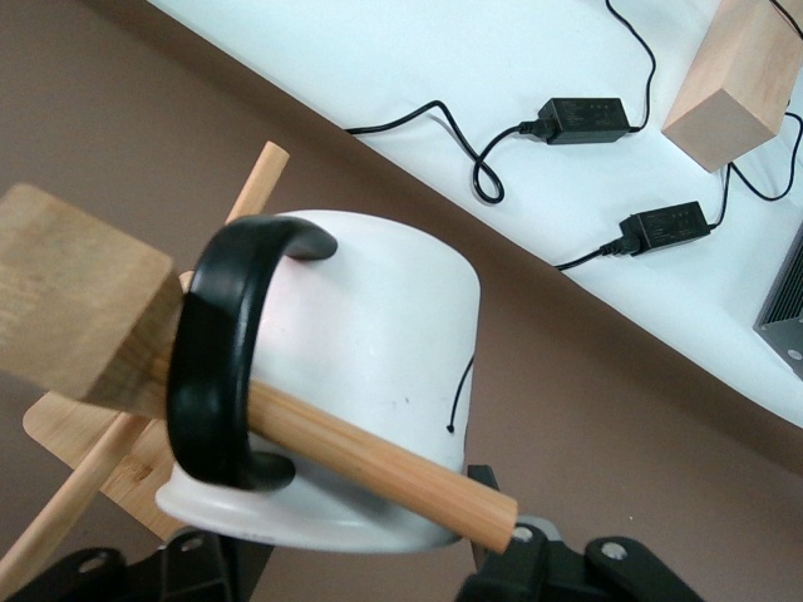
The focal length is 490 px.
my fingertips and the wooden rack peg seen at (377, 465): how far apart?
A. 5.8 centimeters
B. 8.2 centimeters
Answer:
B
